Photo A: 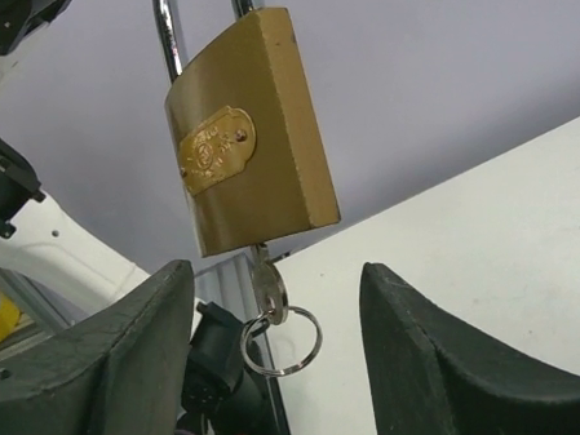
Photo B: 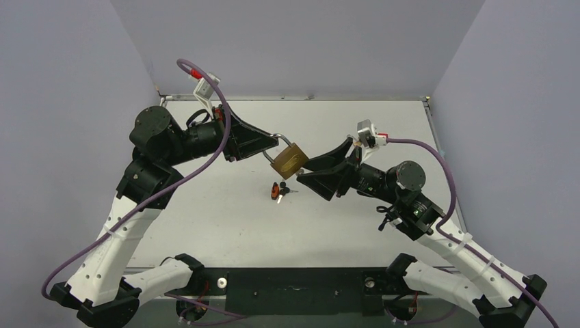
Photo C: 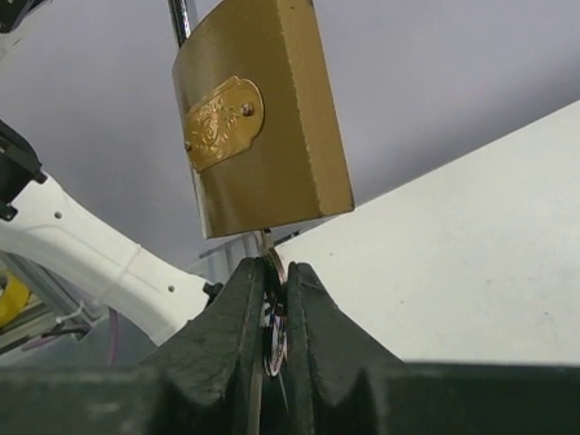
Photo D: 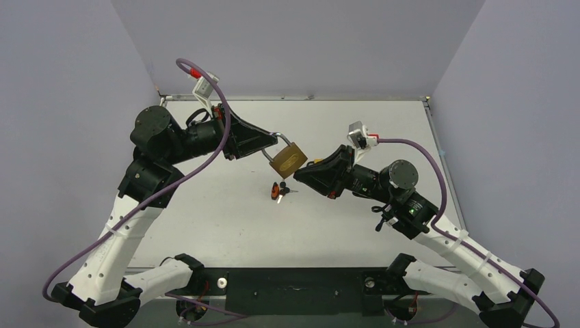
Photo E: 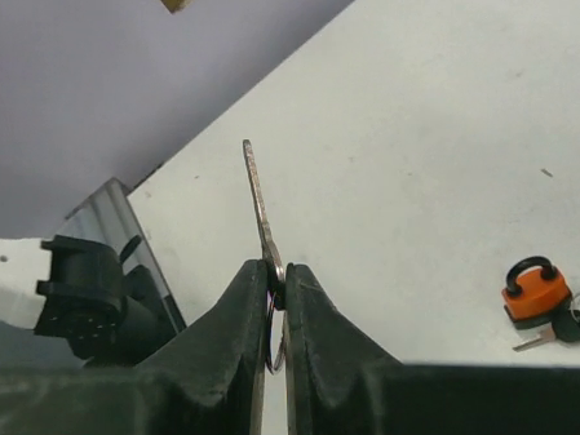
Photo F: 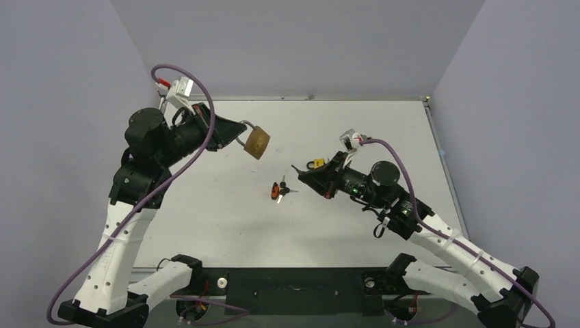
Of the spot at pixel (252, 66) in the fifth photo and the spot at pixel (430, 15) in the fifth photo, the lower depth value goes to the spot at pixel (430, 15) in the fifth photo.
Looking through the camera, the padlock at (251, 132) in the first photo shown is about 12.6 cm away.
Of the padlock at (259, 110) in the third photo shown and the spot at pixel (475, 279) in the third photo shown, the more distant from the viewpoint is the spot at pixel (475, 279) in the third photo shown.
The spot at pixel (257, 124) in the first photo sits 12.5 cm from the camera.
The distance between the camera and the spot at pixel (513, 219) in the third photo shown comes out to 67.1 cm.
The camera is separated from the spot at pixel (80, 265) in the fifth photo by 49.2 cm.
